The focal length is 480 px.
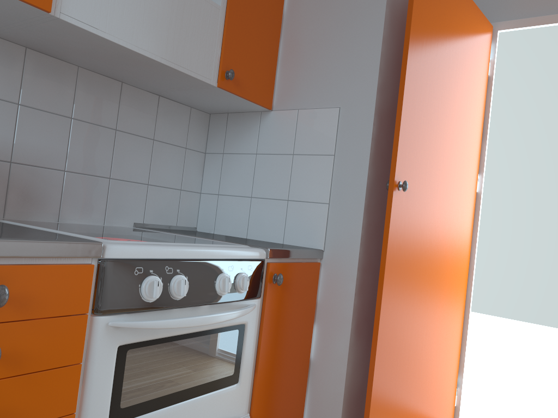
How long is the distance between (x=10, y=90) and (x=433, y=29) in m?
1.51

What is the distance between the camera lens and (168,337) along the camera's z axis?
1218 mm

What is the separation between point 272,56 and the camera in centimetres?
200

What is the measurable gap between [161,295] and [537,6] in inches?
89.2

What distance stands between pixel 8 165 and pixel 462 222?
1.88 m

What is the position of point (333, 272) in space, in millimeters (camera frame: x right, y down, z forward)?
(257, 259, 1803)

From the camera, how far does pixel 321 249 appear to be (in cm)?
183

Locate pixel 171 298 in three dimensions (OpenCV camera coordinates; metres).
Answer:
(-0.23, 0.23, 1.19)

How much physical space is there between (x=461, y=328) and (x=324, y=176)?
1097mm

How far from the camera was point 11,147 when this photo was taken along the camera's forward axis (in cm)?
152

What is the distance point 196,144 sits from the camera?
2191 mm

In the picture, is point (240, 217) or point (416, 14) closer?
point (416, 14)

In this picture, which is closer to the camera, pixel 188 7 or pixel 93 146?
pixel 188 7

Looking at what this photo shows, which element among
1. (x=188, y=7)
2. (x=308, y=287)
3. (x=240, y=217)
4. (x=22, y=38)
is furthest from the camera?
(x=240, y=217)

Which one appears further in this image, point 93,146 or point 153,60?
point 93,146

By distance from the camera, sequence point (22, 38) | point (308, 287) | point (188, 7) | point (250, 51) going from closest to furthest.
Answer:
point (22, 38), point (188, 7), point (308, 287), point (250, 51)

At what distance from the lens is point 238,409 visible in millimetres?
1472

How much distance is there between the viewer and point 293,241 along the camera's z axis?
1910mm

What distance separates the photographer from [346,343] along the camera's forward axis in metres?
1.75

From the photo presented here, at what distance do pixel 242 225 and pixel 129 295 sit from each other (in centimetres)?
100

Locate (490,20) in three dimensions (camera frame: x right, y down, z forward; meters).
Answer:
(1.14, -0.93, 2.44)

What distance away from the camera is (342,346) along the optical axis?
1.75 metres

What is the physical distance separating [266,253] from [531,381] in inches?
306
